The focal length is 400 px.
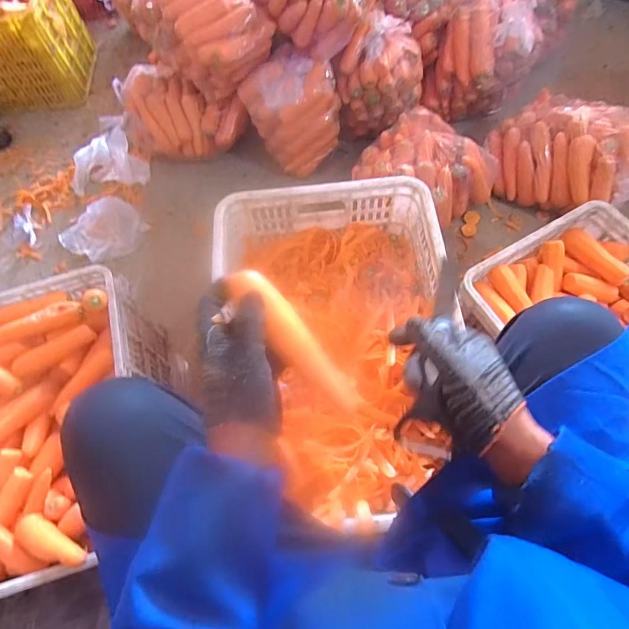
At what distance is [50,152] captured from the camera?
134.6 cm

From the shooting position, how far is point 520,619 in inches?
7.84

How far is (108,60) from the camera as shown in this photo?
1.59 metres

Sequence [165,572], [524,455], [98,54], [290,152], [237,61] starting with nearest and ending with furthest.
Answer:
[165,572]
[524,455]
[237,61]
[290,152]
[98,54]

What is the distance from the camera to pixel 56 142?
1.35m

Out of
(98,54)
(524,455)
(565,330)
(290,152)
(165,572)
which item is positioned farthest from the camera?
(98,54)

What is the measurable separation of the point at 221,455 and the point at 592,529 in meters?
0.28

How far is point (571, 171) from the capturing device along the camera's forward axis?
98.6 cm

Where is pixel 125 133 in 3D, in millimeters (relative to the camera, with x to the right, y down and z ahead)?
(-606, -580, 1273)

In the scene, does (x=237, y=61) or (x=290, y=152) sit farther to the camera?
(x=290, y=152)

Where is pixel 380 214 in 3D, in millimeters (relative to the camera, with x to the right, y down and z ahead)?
(145, -219, 867)

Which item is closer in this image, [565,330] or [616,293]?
[565,330]

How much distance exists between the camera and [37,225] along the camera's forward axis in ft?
3.92

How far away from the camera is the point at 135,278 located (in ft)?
3.56

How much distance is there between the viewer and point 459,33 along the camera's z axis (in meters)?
1.12

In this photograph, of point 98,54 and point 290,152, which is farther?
point 98,54

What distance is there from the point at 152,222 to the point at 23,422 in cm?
66.1

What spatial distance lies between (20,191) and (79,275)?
724 millimetres

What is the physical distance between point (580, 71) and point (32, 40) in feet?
6.82

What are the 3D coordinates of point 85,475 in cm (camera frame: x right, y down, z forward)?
(-24.5, 17.3, 42.4)

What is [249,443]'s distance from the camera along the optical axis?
0.33m

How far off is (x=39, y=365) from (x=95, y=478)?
0.46m

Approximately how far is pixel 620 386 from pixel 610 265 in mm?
445
